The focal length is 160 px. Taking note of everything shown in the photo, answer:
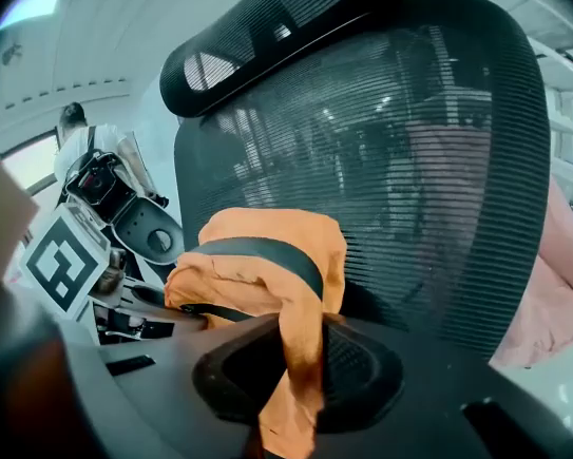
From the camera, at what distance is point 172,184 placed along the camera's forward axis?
205.7cm

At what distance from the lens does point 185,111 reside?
230mm

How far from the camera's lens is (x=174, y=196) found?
2052 millimetres

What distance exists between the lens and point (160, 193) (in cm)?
187.8
